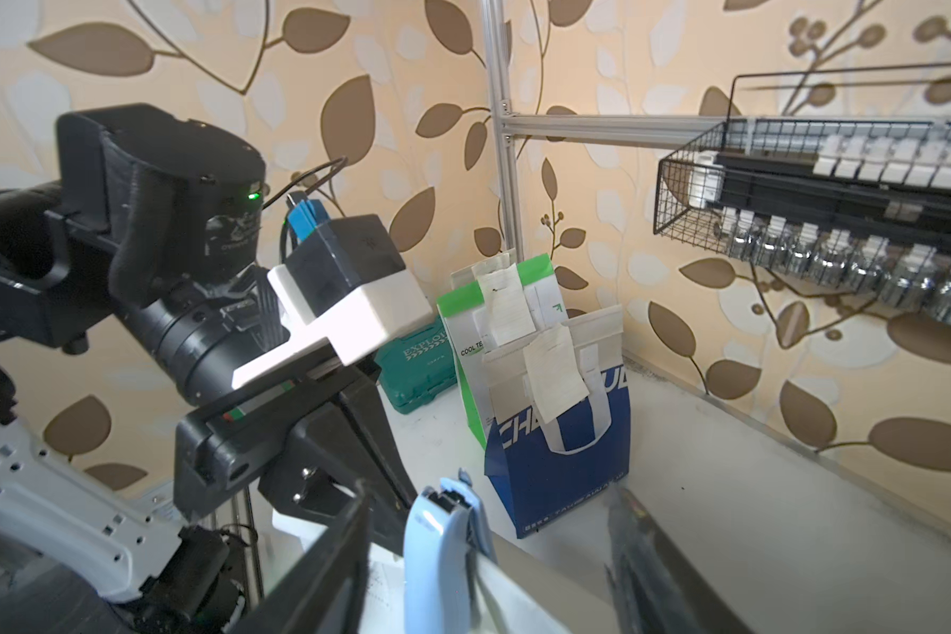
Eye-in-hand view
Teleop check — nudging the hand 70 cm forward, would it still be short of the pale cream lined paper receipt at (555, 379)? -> No.
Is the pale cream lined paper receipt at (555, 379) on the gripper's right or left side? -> The answer is right.
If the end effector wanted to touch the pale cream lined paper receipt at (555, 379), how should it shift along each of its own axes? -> Move the gripper 8.5 cm to the right, 17.6 cm down and 29.5 cm forward.
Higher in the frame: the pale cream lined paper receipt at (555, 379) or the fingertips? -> In the frame, the pale cream lined paper receipt at (555, 379) appears higher than the fingertips.
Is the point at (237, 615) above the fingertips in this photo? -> No.
